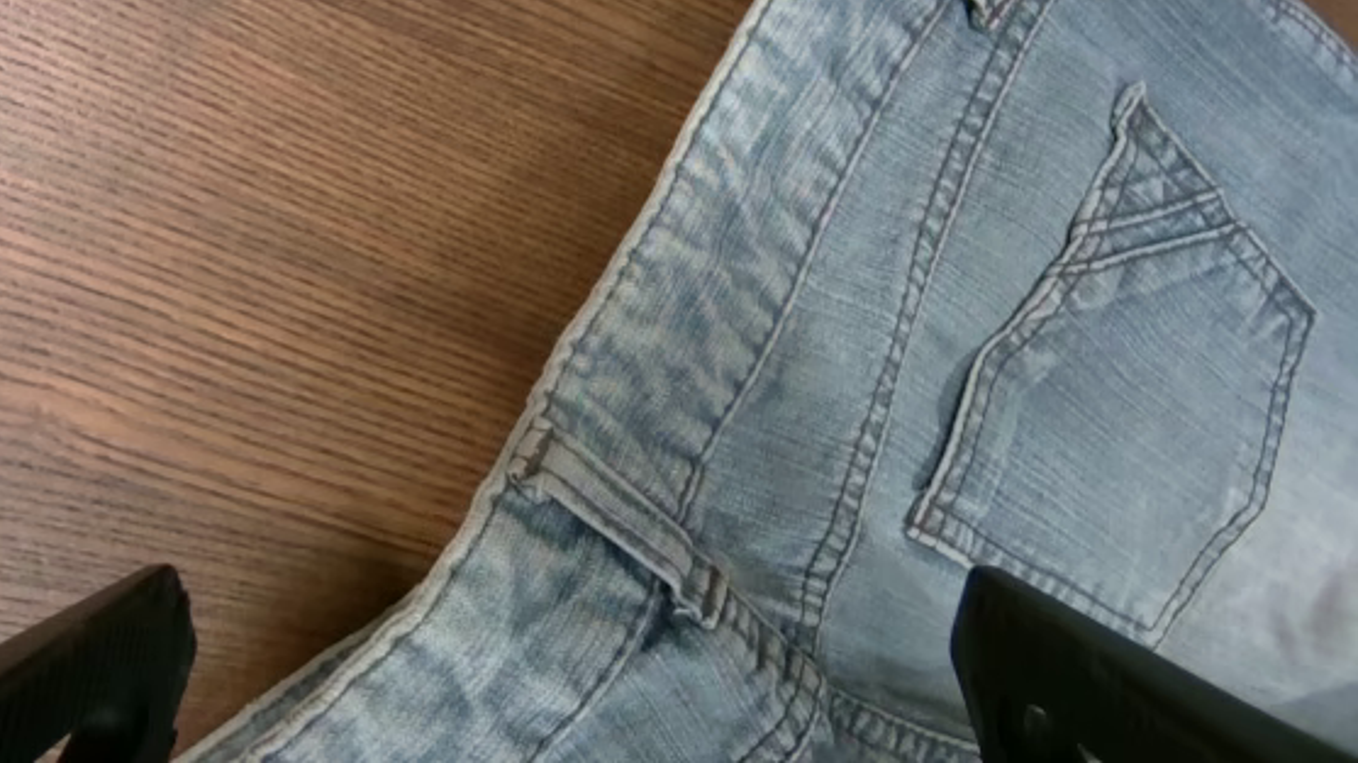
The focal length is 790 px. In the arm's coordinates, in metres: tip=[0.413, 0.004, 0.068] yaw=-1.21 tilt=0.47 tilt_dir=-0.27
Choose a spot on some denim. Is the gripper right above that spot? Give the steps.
Denim: pixel (959, 344)
Spot straight below the gripper: (468, 452)
Error right in the picture ≈ 0.130 m
Error up in the picture ≈ 0.022 m
Picture right, in the arm's axes = (cos(yaw), sin(yaw)) = (cos(-1.21), sin(-1.21)) = (0.353, -0.936)
Picture up, in the arm's axes = (-sin(yaw), cos(yaw)) = (0.936, 0.353)
Move = error right × picture right + error up × picture up = 0.130 × (0.353, -0.936) + 0.022 × (0.936, 0.353) = (0.066, -0.114) m
Goal = tip + move = (0.413, 0.004) + (0.066, -0.114) = (0.479, -0.110) m
Distance to move = √(0.066² + (-0.114)²) = 0.132 m
Lined up (within 0.02 m)? 0.132 ≥ 0.02, so no
